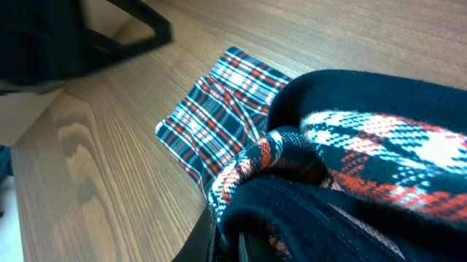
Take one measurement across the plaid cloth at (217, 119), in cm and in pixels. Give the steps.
Real size ≈ 17.6 cm
Endpoints: (179, 162), (268, 66)
Apparent size = √((268 - 179)² + (162 - 66)²) = 131 px
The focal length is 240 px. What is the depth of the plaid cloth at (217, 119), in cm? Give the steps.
Distance = focal length · real size / apparent size = 240 · 17.6 / 131 = 32.2 cm
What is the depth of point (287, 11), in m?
0.369
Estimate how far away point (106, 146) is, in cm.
42.9
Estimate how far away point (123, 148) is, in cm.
40.7
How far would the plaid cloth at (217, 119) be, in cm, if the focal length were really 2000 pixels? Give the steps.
Distance = focal length · real size / apparent size = 2000 · 17.6 / 131 = 268.7 cm
